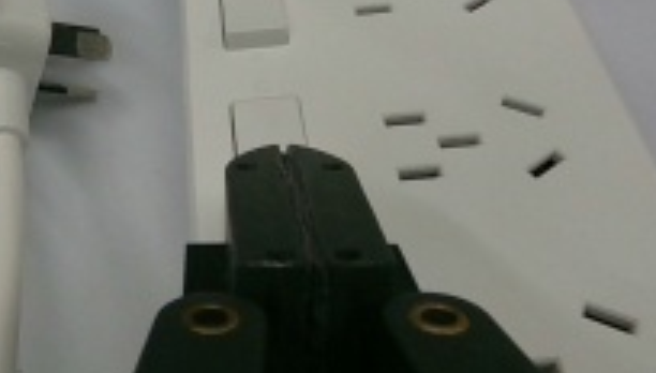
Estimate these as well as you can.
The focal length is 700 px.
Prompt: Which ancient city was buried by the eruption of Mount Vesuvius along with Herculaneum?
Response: Pompeii

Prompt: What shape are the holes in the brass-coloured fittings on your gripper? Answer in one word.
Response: Round

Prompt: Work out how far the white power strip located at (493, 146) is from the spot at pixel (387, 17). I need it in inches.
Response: 1.5 inches

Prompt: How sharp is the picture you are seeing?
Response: Slightly blurry and low-resolution

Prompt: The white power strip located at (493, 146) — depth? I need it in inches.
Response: 5.3 inches

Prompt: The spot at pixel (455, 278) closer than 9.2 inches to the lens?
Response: yes

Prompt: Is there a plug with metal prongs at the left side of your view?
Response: Yes, a white plug with metal prongs is visible on the left.

